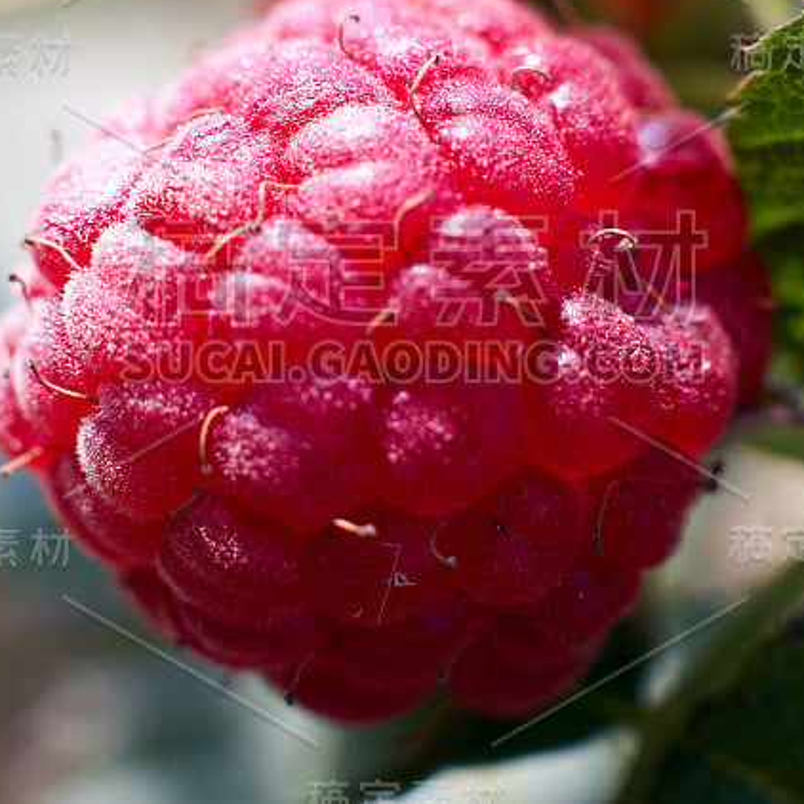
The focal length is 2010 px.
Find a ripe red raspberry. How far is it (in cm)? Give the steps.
Location: (385, 347)
Endpoints: (54, 507), (728, 170)
Apparent span = sqrt((728 - 54)^2 + (507 - 170)^2) = 754 px
Real span: about 1.9 cm
Distance from the camera = focal length * real span / apparent span = 2010 * 1.9 / 754 = 5.1 cm
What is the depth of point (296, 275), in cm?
4.8
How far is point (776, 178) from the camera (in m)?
0.056
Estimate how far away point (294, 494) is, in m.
0.048
